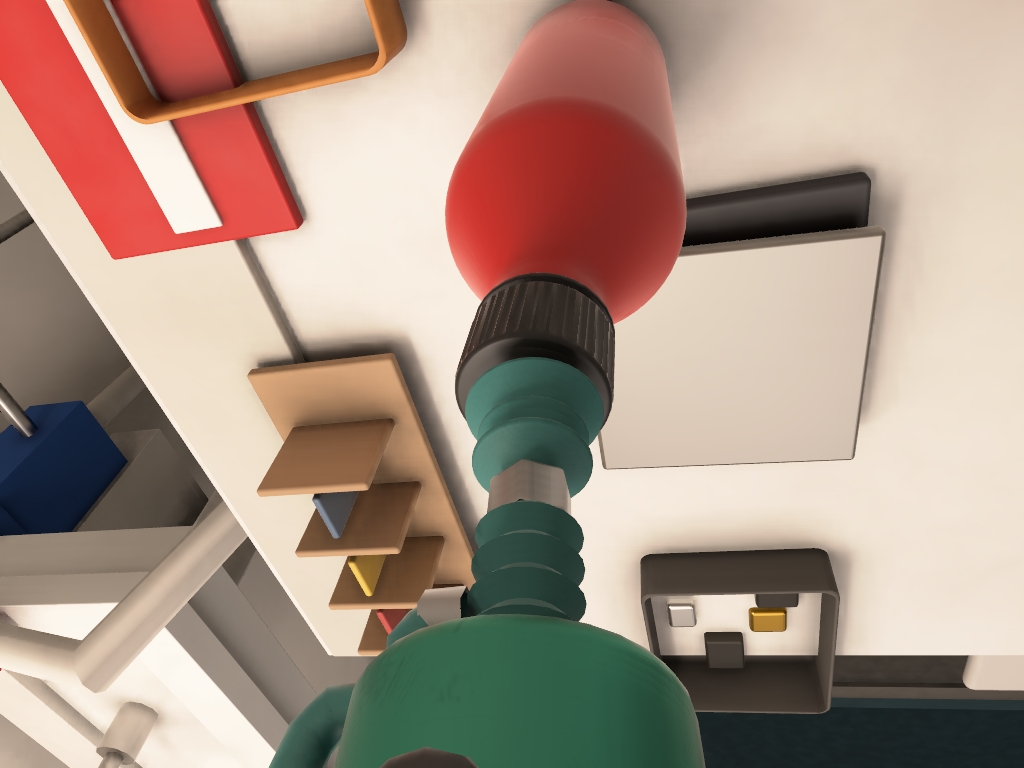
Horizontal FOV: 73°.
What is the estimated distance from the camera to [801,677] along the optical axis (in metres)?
0.567

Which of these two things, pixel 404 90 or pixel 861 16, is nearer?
pixel 861 16

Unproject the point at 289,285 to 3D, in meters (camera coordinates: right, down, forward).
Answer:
(-0.130, -0.057, 0.402)

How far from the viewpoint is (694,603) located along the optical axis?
530 millimetres

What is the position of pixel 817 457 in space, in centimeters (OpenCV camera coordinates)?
(17.0, 4.1, 38.4)

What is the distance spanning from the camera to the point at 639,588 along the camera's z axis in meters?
0.532

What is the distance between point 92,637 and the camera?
549mm

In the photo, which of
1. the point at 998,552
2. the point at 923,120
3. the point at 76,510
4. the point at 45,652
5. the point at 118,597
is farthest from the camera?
the point at 76,510

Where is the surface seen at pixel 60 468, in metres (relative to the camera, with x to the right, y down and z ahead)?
(-0.657, 0.123, 1.005)

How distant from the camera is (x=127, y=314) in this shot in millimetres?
419

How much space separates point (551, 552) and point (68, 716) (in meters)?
1.165

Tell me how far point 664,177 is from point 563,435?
9.9cm

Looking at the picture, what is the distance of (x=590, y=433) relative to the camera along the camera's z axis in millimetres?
124

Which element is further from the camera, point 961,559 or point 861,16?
point 961,559

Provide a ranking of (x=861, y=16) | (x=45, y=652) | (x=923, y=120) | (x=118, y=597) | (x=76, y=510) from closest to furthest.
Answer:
(x=861, y=16) < (x=923, y=120) < (x=45, y=652) < (x=118, y=597) < (x=76, y=510)

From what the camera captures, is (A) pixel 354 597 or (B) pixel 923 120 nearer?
(B) pixel 923 120

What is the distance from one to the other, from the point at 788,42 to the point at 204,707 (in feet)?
2.941

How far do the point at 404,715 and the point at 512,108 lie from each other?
0.522 ft

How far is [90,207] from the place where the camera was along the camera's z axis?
375 mm

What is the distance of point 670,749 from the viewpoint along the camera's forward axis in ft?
0.212

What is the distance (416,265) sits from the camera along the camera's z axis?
38.2 cm

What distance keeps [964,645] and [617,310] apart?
0.516 m

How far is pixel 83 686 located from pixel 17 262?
2.933 feet
